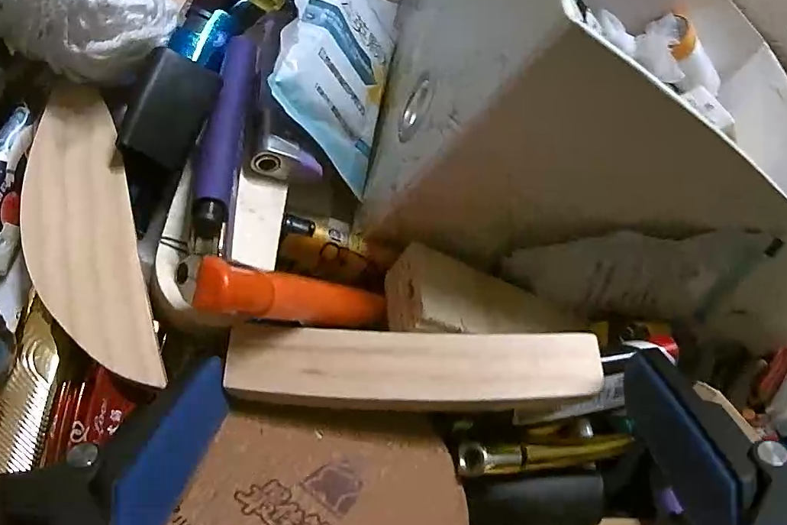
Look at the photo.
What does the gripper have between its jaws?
A long, slightly curved piece of light-coloured wood sits between the gripper's two blue-padded jaws.
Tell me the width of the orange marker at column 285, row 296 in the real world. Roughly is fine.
12 mm
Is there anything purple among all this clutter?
Yes, there is a slim purple pen-like object near the upper left.
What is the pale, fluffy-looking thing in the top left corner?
It looks like a bundle of whitish yarn or similar stringy, fuzzy material.
